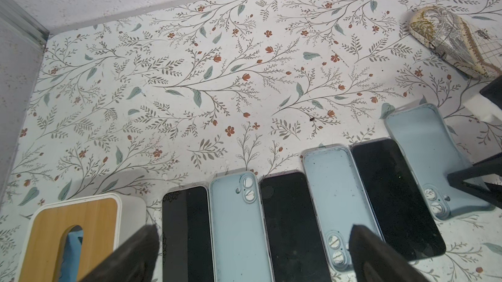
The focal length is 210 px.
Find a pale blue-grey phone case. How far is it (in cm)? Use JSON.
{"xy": [241, 256], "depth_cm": 27.6}
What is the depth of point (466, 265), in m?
0.254
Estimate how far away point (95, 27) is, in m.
0.477
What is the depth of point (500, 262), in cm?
25.2
